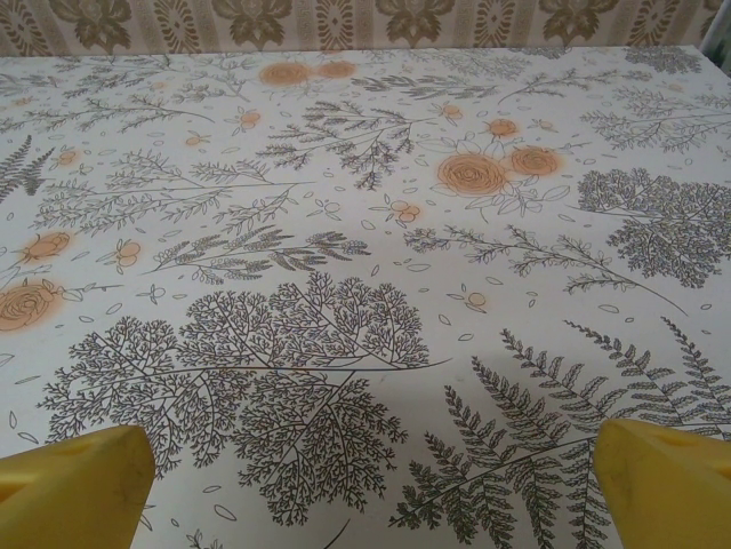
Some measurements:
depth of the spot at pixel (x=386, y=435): 6.5 inches
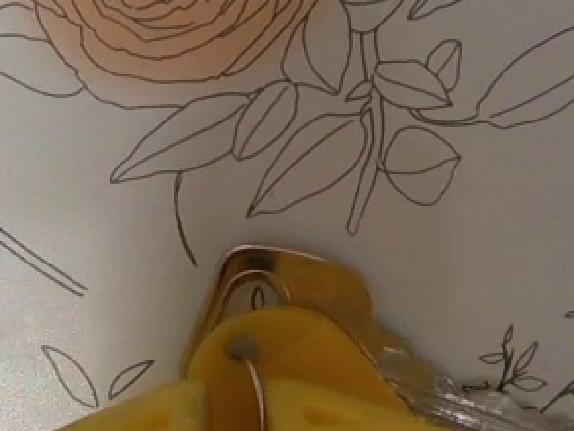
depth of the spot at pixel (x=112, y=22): 3.5 inches
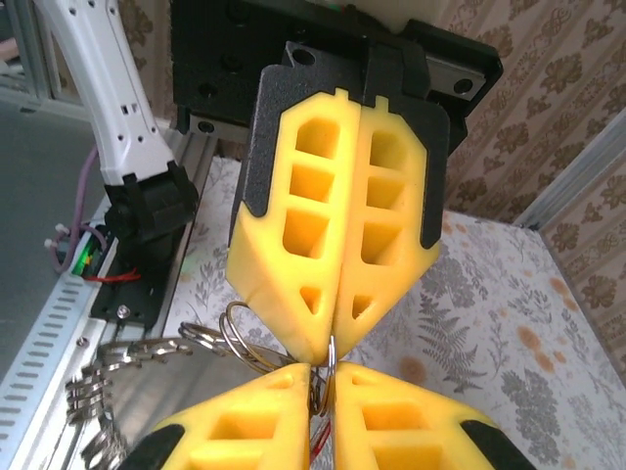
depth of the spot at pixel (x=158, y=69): 25.0 inches
